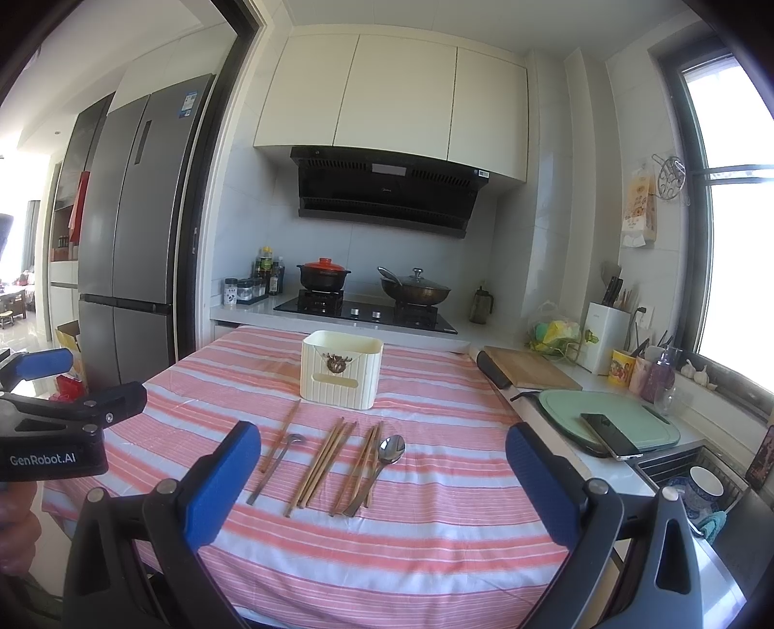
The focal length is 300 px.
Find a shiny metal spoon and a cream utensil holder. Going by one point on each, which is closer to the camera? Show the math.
Shiny metal spoon: pixel (393, 446), depth ~ 46.6 cm
Cream utensil holder: pixel (339, 366), depth ~ 58.3 cm
Comparison: 46.6 < 58.3
Closer: shiny metal spoon
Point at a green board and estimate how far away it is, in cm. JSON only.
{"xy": [627, 420], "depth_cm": 48.1}
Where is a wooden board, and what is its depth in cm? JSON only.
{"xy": [528, 370], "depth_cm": 76.3}
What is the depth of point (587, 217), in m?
0.917
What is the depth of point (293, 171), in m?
1.447
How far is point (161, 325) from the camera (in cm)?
100.0
